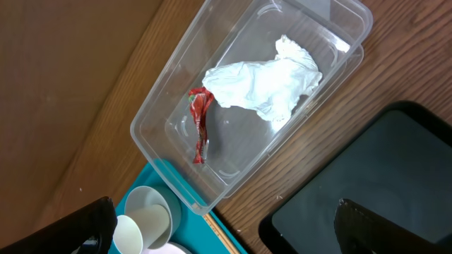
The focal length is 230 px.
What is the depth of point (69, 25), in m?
0.379
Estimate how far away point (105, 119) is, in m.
0.552
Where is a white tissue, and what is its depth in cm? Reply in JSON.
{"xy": [261, 87], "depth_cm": 33.6}
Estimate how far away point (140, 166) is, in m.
0.507
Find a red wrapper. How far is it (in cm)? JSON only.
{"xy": [200, 95], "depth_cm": 40.0}
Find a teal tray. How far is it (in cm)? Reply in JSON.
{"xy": [195, 236], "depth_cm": 44.4}
